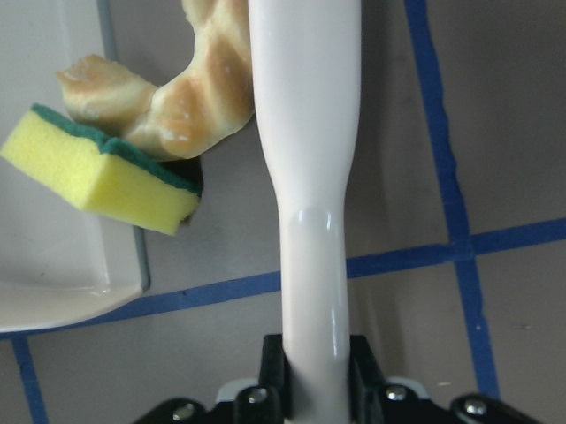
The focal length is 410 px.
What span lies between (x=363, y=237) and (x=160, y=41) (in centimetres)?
13.7

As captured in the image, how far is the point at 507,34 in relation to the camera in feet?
0.591

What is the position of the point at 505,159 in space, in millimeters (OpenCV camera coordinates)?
(100, -25, 186)

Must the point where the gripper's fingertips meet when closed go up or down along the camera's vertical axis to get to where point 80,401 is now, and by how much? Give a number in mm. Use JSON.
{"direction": "down", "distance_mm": 46}

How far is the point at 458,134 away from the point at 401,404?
12.6 centimetres

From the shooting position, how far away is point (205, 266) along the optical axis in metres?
0.208

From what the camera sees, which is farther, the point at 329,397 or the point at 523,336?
the point at 523,336

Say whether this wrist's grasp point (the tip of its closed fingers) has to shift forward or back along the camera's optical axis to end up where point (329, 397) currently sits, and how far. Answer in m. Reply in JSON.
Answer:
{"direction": "back", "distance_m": 0.024}

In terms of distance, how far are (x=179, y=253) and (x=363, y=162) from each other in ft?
0.334

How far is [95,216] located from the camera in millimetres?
210

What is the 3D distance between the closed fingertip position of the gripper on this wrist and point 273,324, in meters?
0.050

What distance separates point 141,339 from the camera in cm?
21.7

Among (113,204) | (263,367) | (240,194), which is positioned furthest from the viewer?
(240,194)

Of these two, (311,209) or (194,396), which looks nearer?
(311,209)

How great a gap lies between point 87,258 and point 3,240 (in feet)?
0.161

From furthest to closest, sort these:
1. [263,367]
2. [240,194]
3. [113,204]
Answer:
[240,194] → [113,204] → [263,367]

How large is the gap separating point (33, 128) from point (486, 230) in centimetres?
21.0

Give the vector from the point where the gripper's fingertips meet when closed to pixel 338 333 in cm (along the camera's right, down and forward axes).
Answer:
(0.6, -1.7, -2.0)

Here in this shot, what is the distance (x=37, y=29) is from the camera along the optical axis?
0.676 feet

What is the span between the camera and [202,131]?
0.586ft

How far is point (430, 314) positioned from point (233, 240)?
0.102 meters

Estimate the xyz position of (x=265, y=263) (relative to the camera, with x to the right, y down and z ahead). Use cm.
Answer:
(-0.9, 2.5, 20.4)

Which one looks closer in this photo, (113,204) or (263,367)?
(263,367)

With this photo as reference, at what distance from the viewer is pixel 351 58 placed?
0.149 metres

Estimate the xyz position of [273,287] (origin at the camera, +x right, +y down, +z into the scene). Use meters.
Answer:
(-0.005, 0.037, 0.205)

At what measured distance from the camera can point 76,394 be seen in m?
0.225

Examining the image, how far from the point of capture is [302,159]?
146mm
